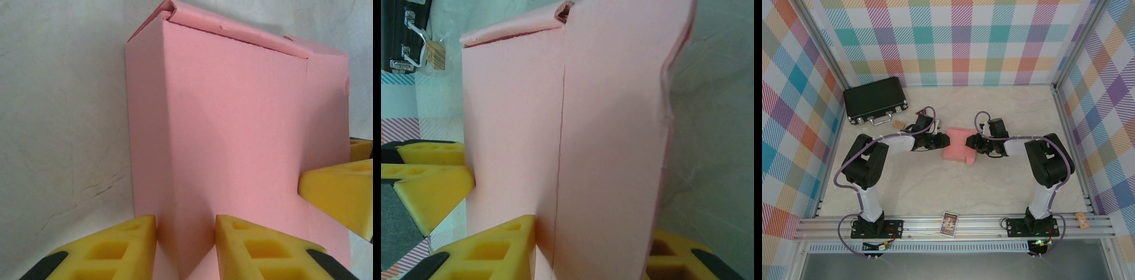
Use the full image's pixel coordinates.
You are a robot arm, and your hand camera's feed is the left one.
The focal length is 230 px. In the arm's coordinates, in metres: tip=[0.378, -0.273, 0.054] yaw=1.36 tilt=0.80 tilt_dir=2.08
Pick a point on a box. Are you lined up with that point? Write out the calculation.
Box: at (233, 128)
Where the gripper would land if it went straight down: (185, 227)
Gap right in the image ≈ 0.020 m
Gap up in the image ≈ 0.040 m
Image right, in the arm's axes = (cos(yaw), sin(yaw)) = (cos(1.36), sin(1.36)) = (0.209, 0.978)
Image up, in the arm's axes = (-sin(yaw), cos(yaw)) = (-0.978, 0.209)
Move = gap right · image right + gap up · image up = 0.020 · (0.209, 0.978) + 0.040 · (-0.978, 0.209) = (-0.035, 0.028) m
Target = tip + move = (0.378, -0.273) + (-0.035, 0.028) = (0.343, -0.245) m
Length of the move = √((-0.035)² + 0.028²) = 0.045 m
Lined up (within 0.02 m)? 0.045 ≥ 0.02, so no
